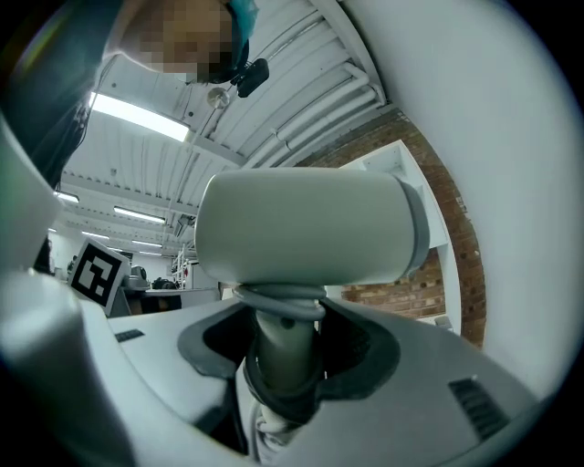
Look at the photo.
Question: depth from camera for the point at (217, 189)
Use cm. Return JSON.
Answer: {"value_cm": 6.7}

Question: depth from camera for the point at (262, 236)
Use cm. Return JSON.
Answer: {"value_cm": 6.2}

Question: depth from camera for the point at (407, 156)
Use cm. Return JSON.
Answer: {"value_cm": 62.0}

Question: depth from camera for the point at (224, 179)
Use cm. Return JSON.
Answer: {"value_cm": 6.9}

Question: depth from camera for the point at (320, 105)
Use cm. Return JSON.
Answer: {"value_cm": 92.4}

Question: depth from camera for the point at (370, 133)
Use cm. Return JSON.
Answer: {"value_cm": 106.0}

